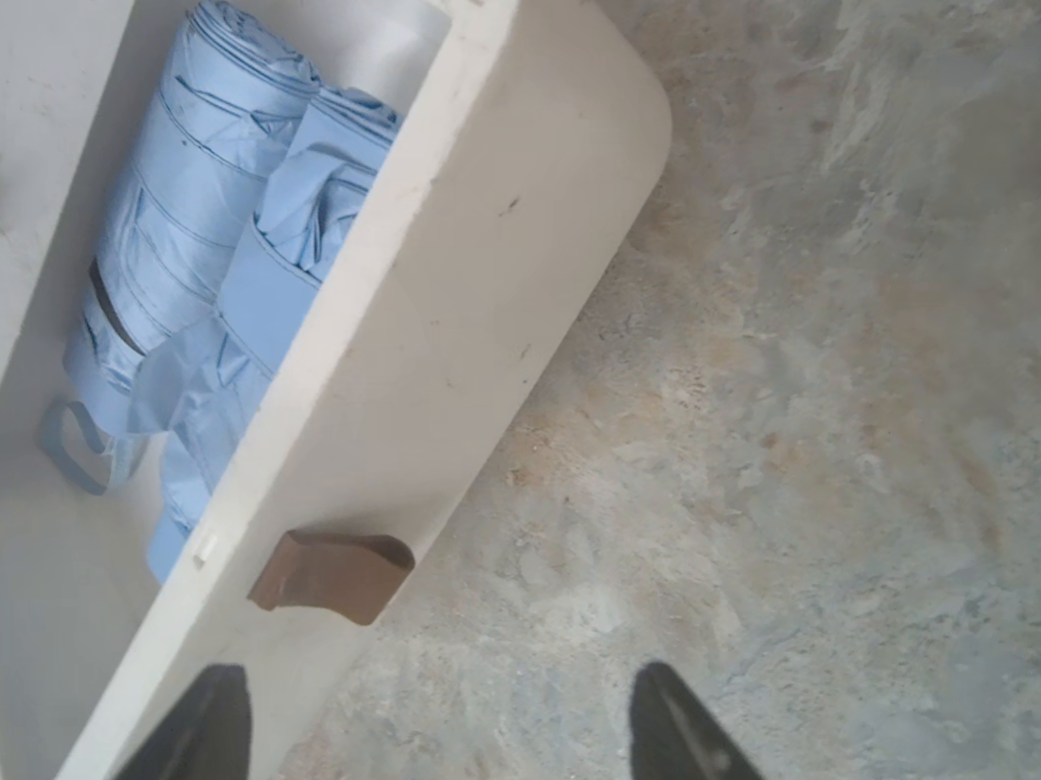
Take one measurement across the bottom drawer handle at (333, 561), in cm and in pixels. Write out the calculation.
Real size ≈ 1.9 cm
Edges: (326, 608), (338, 535)
Apparent size = sqrt((338 - 326)^2 + (608 - 535)^2) = 74 px
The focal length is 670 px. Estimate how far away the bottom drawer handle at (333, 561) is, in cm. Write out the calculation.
Distance = focal length * real size / apparent size = 670 * 1.9 / 74 = 17.2 cm
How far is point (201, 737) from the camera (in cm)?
7.7
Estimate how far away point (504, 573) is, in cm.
27.1
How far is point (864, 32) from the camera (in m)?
0.210
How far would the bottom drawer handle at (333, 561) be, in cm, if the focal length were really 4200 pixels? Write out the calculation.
Distance = focal length * real size / apparent size = 4200 * 1.9 / 74 = 107.8 cm
